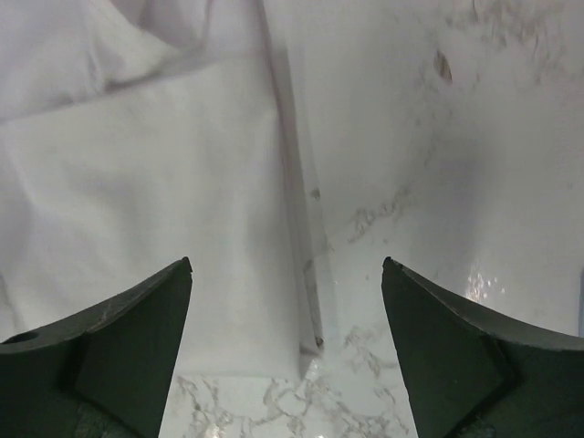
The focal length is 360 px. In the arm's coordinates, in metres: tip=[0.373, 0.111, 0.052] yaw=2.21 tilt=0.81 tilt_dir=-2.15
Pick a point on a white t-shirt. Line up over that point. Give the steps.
White t-shirt: pixel (155, 228)
Spot straight below the gripper: (312, 251)
Error right in the image ≈ -0.099 m
Error up in the image ≈ 0.008 m
Image right, in the arm's axes = (cos(yaw), sin(yaw)) = (cos(2.21), sin(2.21)) = (-0.597, 0.803)
Image up, in the arm's axes = (-sin(yaw), cos(yaw)) = (-0.803, -0.597)
Move = error right × image right + error up × image up = -0.099 × (-0.597, 0.803) + 0.008 × (-0.803, -0.597) = (0.053, -0.084) m
Goal = tip + move = (0.373, 0.111) + (0.053, -0.084) = (0.426, 0.027) m
Length of the move = √(0.053² + (-0.084)²) = 0.099 m
Already lined up (within 0.02 m)? 0.099 ≥ 0.02, so no
